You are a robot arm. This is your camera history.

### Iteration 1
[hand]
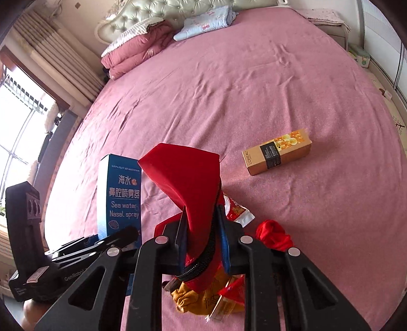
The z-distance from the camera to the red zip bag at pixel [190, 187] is 11 cm.

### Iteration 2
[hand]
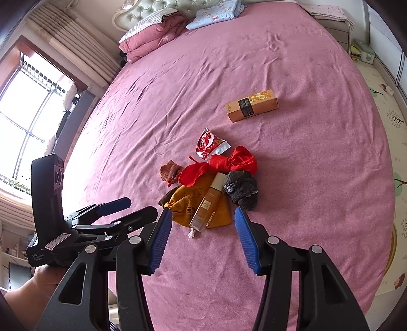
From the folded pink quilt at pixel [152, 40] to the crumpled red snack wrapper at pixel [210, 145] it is 140 cm.
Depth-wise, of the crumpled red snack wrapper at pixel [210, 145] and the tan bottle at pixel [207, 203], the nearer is the tan bottle.
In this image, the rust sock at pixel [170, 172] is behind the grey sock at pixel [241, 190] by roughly 9 cm.
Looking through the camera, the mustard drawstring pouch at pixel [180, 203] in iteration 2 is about 31 cm away.
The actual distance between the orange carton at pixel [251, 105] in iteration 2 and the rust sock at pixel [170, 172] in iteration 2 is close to 24 cm.

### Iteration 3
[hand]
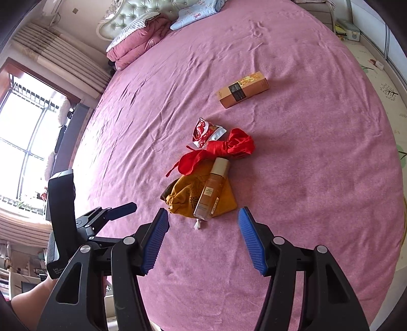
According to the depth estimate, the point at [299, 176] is 24 cm from the camera.

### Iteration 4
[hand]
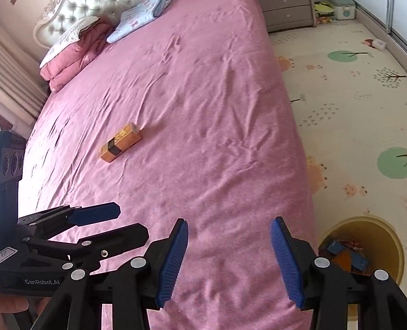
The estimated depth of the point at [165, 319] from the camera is 28 cm.
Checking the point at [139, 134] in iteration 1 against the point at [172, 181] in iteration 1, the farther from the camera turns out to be the point at [139, 134] in iteration 1.
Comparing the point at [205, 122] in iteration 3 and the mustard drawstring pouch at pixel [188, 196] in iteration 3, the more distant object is the point at [205, 122] in iteration 3.
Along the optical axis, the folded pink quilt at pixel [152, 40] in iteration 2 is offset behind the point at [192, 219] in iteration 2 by 72 cm.
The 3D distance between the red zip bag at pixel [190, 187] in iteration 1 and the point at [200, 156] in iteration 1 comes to 3 cm.
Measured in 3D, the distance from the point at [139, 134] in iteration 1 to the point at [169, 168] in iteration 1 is 47 cm.
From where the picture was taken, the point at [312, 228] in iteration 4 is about 29 cm away.
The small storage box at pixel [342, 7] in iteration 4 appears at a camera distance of 103 cm.
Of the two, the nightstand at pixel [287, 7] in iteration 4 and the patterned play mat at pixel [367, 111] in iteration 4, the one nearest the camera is the patterned play mat.
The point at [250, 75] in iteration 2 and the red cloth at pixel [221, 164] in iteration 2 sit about 33 cm from each other.
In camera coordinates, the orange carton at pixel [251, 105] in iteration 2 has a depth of 32 cm.
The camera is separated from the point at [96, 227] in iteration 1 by 42 cm.
